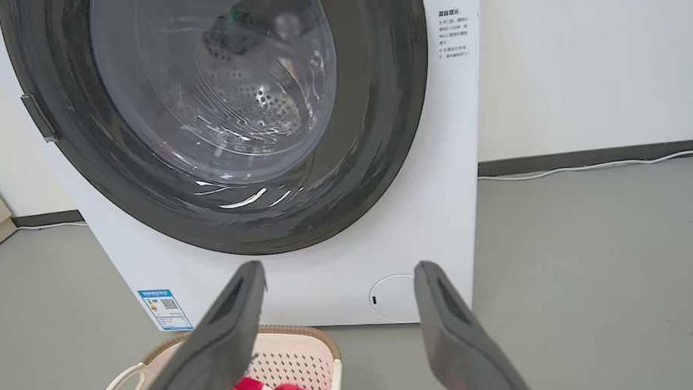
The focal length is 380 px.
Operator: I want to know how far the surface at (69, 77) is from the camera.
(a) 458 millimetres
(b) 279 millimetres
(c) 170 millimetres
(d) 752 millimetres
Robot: (a) 458 millimetres
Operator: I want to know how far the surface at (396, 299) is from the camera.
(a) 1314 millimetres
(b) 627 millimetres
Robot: (b) 627 millimetres
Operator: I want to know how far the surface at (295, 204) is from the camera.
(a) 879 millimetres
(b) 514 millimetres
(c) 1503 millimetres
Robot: (b) 514 millimetres
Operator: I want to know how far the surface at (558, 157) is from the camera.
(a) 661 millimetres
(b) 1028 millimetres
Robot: (b) 1028 millimetres
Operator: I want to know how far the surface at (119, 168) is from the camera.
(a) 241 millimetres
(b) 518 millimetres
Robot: (b) 518 millimetres
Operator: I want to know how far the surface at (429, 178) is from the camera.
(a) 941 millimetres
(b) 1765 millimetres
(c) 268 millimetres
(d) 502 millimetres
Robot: (d) 502 millimetres
